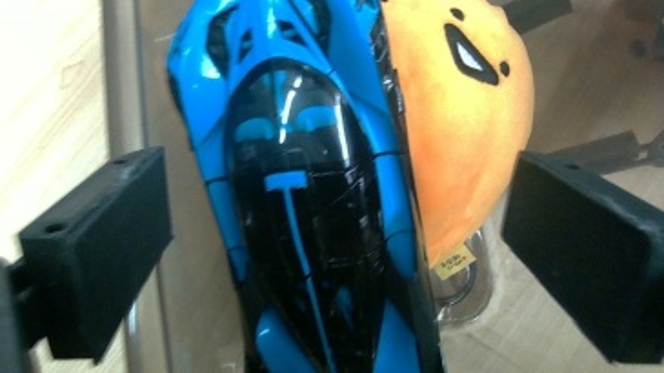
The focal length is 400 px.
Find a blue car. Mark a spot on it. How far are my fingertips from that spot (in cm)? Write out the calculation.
Where the fingertips would meet: pixel (333, 181), depth ≈ 11.4 cm
Blue car: pixel (284, 84), depth ≈ 9.3 cm
Forward = object depth − fingertip depth = 9.3 − 11.4 = -2.1 cm
Right of the fingertips ≈ -1.3 cm
Down from the fingertips ≈ -2.4 cm
Straight-line distance = √(forward² + right² + down²) = √((-2.1)² + (-1.3)² + (-2.4)²) = 3.4 cm
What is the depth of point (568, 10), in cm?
21.0
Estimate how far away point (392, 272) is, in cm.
9.2
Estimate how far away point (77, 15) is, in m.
0.25
